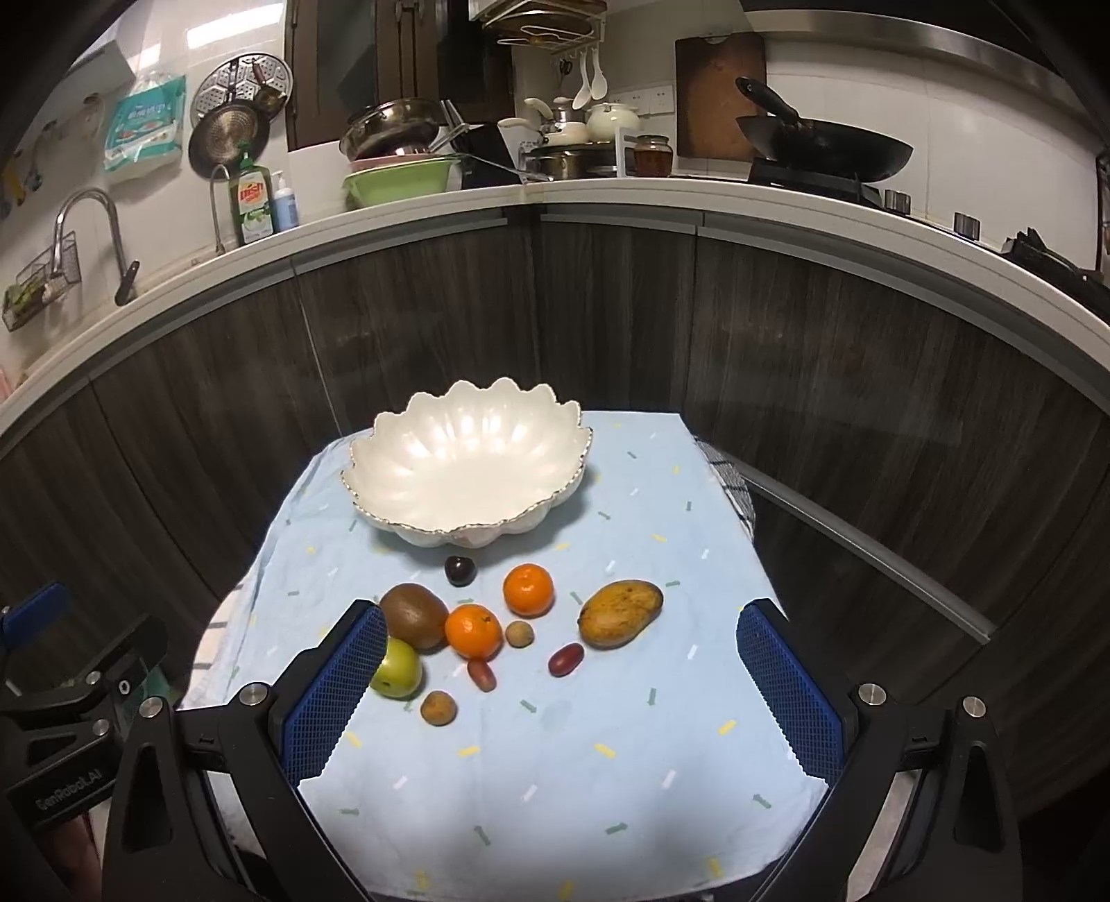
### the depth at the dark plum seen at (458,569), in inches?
15.2

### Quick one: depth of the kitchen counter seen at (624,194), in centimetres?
50.1

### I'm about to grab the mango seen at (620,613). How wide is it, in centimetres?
4.8

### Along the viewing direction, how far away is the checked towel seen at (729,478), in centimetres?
49.5

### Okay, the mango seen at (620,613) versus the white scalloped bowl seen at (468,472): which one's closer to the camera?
mango

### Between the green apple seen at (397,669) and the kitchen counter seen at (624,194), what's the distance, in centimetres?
62.2

